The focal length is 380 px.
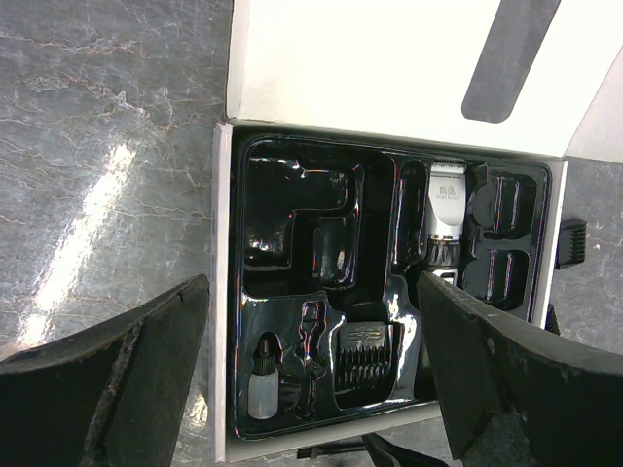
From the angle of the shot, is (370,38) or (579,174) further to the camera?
(579,174)

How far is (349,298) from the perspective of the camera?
290 millimetres

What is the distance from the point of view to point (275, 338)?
0.243 m

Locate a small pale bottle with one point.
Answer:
(264, 384)

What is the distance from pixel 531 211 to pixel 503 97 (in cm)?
10.6

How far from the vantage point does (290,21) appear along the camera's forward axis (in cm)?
18.5

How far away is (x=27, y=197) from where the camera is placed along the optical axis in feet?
0.744

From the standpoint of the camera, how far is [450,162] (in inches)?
11.41

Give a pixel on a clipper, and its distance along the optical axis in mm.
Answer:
(447, 208), 286 mm

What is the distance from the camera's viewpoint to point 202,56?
0.820 feet

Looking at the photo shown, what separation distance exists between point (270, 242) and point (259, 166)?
0.178 ft

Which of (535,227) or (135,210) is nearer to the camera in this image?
(135,210)

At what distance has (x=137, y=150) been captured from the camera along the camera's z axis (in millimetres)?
245

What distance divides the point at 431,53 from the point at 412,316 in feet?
0.580

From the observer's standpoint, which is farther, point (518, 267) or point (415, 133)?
point (518, 267)

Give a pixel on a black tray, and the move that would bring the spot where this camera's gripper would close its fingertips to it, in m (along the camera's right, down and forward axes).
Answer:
(293, 224), offset (-0.015, -0.026, 0.131)

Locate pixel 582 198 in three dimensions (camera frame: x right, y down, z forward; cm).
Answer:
(28.6, -3.8, 40.7)

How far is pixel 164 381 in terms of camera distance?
0.106 m

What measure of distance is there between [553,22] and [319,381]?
0.279 metres

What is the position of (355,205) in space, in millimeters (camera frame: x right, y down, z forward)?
(30, -22, 293)
